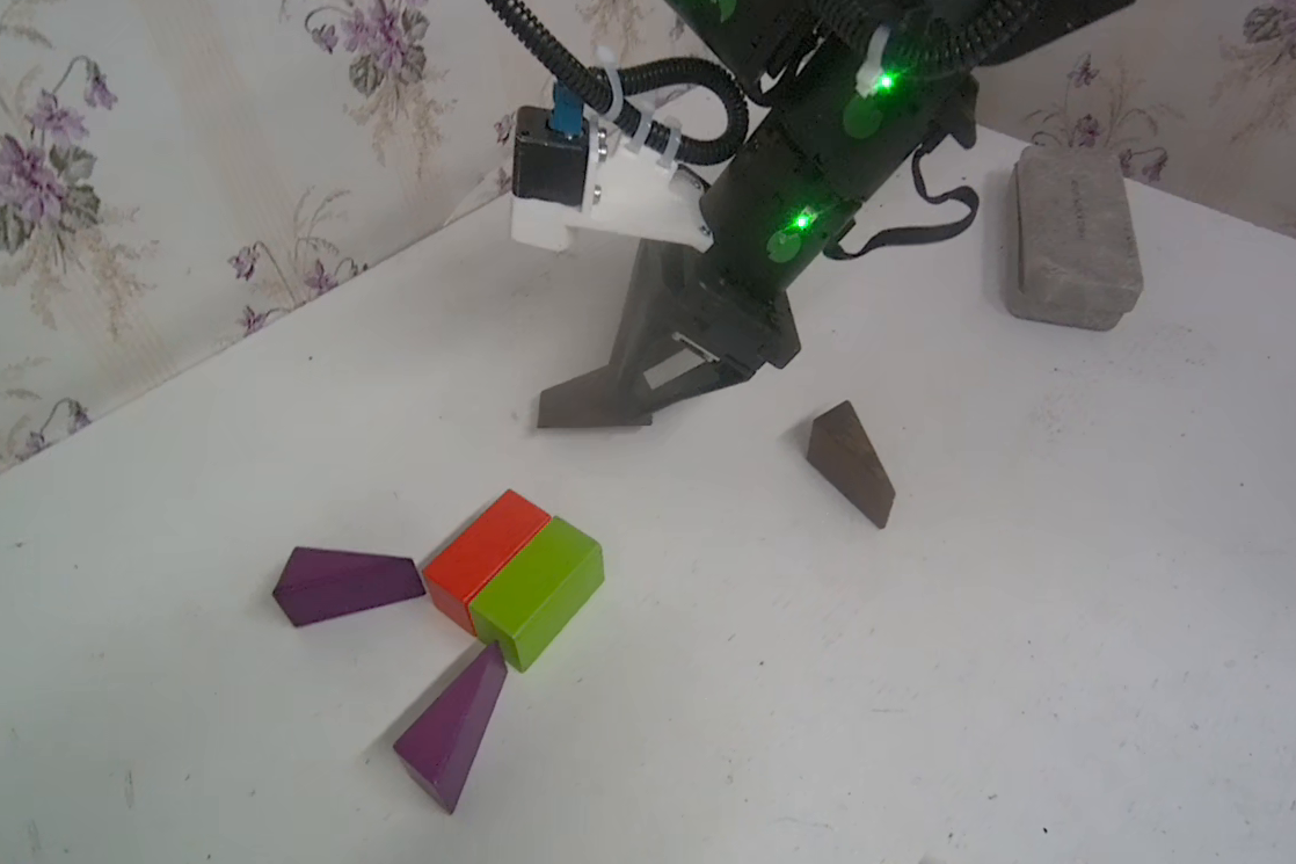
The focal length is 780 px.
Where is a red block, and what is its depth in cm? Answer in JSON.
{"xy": [467, 564], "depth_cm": 36.2}
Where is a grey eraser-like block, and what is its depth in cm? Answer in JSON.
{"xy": [1077, 283], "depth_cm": 47.8}
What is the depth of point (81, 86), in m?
0.423
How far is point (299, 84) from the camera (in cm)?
50.5
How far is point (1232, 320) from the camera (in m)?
0.498
